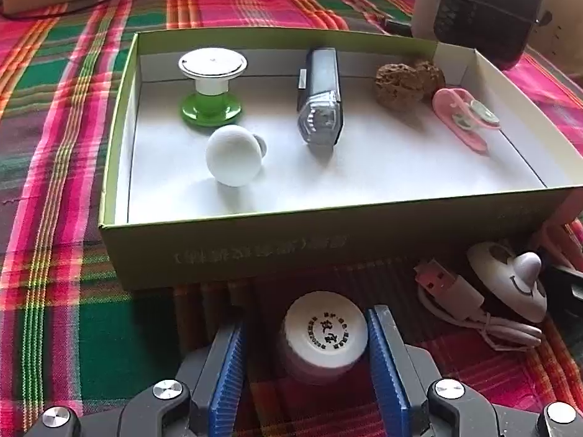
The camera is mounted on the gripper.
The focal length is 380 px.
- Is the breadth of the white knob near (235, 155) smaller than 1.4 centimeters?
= no
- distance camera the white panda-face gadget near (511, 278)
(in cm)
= 13
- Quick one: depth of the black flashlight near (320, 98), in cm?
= 18
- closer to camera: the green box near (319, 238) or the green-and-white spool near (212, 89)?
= green box
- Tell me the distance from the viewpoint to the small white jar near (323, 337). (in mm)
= 110
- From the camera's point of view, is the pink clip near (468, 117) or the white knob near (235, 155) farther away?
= pink clip
